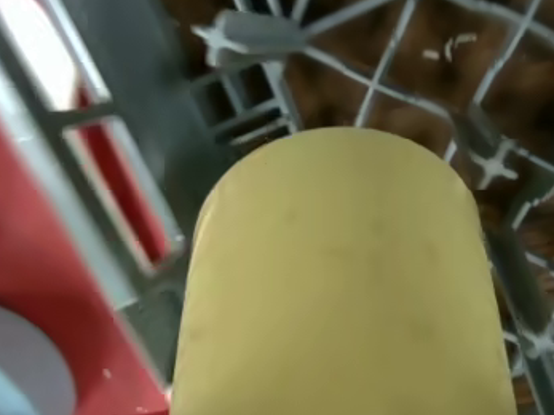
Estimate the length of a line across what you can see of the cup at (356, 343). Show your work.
Physical size ≈ 5.7 cm
Opposite edges: (179, 343), (502, 343)
Size in pixels = 502 - 179 = 323 px
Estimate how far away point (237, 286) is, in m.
0.086
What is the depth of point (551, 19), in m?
0.188
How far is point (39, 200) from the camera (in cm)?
24.8
